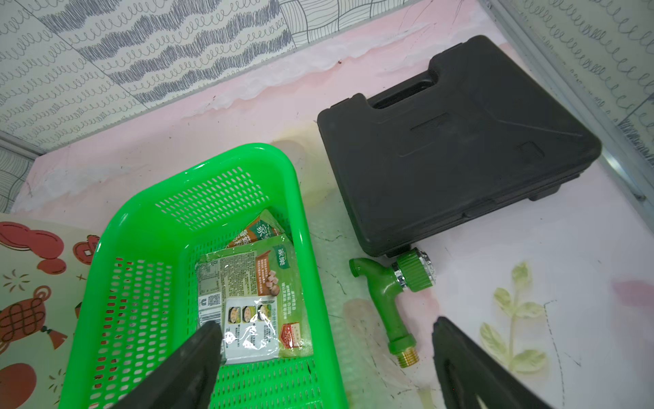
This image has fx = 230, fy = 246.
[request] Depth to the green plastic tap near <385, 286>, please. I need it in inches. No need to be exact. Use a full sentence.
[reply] Measured from the camera, the green plastic tap near <385, 286> is 9 in away.
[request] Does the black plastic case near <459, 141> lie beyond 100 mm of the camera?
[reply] yes
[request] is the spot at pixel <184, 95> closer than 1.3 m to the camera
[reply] yes
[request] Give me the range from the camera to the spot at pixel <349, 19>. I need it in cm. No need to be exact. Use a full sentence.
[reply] The spot at pixel <349, 19> appears at a camera distance of 48 cm.
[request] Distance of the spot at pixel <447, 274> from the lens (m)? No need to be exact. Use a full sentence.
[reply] The camera is separated from the spot at pixel <447, 274> by 0.25 m.
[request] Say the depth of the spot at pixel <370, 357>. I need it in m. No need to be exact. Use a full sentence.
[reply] The range from the camera to the spot at pixel <370, 357> is 0.24 m.
